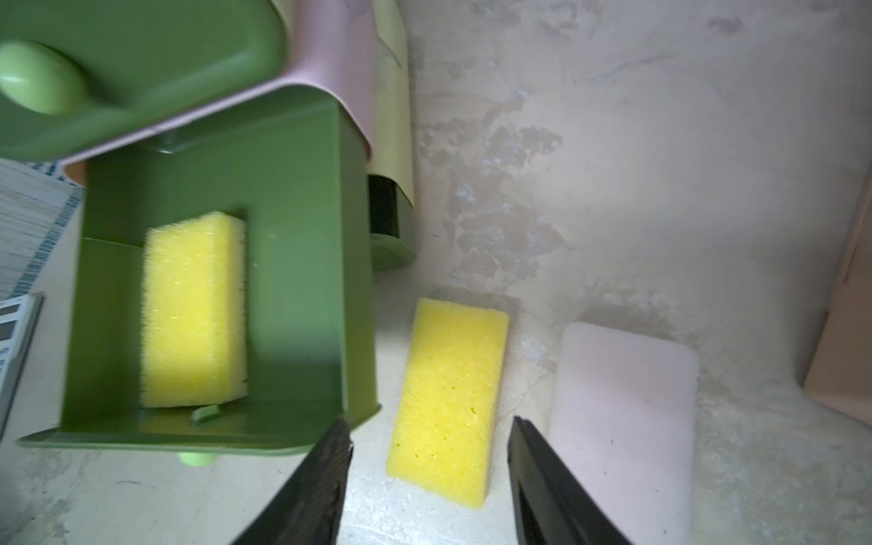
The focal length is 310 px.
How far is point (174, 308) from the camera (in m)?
0.205
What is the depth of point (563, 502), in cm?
6.6
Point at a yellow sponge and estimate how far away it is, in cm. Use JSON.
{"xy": [443, 430], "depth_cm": 20.9}
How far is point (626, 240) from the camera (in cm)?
22.4
